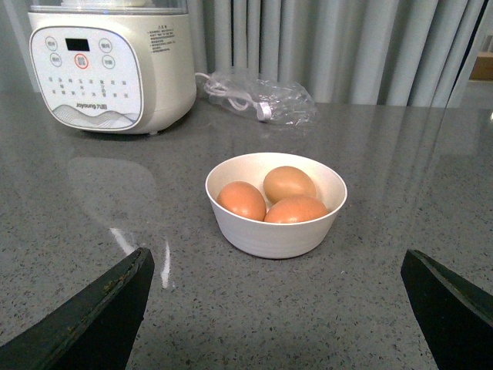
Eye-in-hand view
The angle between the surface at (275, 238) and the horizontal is 75 degrees.
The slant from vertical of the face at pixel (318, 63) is 3 degrees.
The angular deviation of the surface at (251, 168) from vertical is 22 degrees.
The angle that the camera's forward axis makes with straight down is 60 degrees.
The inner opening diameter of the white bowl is 0.111 m.
